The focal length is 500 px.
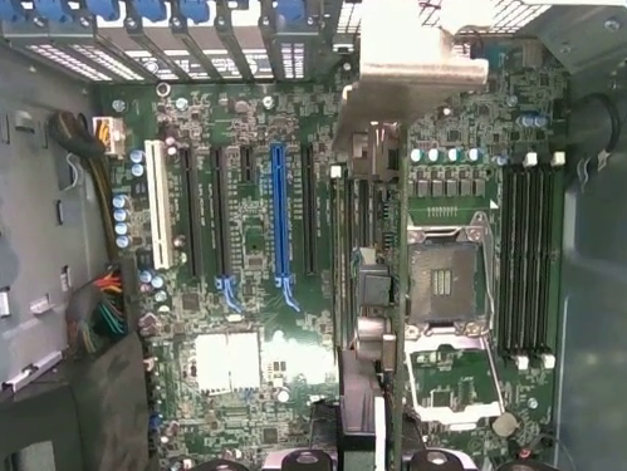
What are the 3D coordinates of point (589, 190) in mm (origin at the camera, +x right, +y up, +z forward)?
(186, 31, 325)

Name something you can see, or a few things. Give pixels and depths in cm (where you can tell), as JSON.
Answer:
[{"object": "CPU socket", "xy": [446, 281], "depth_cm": 35.7}, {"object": "gpu", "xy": [362, 325]}]

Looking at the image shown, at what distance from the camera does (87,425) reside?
0.833ft

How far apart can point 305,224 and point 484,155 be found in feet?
0.447

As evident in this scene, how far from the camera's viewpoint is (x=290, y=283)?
0.354 m

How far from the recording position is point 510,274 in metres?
0.357

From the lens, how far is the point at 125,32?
239mm

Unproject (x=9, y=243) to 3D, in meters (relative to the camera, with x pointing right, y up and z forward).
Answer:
(-0.145, -0.004, 0.243)

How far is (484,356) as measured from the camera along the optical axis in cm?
36.4

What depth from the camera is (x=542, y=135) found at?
349 millimetres

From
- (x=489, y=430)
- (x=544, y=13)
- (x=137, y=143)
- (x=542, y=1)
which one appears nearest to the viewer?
(x=542, y=1)

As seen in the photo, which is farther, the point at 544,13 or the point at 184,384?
the point at 184,384

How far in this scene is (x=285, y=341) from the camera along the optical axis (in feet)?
1.180

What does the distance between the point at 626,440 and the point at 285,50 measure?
29.6 cm

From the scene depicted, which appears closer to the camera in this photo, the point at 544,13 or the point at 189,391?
the point at 544,13

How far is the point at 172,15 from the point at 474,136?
0.214 meters

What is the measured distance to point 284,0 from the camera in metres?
0.223
